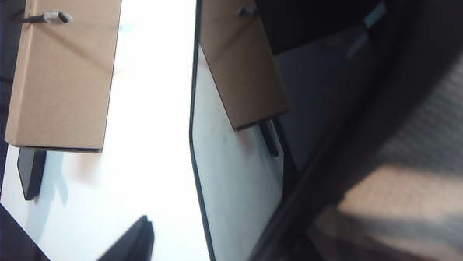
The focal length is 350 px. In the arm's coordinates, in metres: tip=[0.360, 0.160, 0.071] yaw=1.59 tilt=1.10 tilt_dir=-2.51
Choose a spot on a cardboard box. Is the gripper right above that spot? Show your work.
Cardboard box: at (59, 100)
Spot straight below the gripper: (330, 221)
Offset right in the picture ≈ -0.241 m
Offset up in the picture ≈ 0.077 m
Picture right, in the arm's axes = (cos(yaw), sin(yaw)) = (cos(1.59), sin(1.59)) = (-0.019, 1.000)
Picture up, in the arm's axes = (-sin(yaw), cos(yaw)) = (-1.000, -0.019)
Move = offset right * picture right + offset up * picture up = -0.241 * (-0.019, 1.000) + 0.077 * (-1.000, -0.019) = (-0.072, -0.242) m
New position = tip + move = (0.360, 0.160) + (-0.072, -0.242) = (0.288, -0.082) m
Length of the move = sqrt((-0.072)^2 + (-0.242)^2) = 0.252 m
Lined up (within 0.02 m)? 0.252 >= 0.02, so no
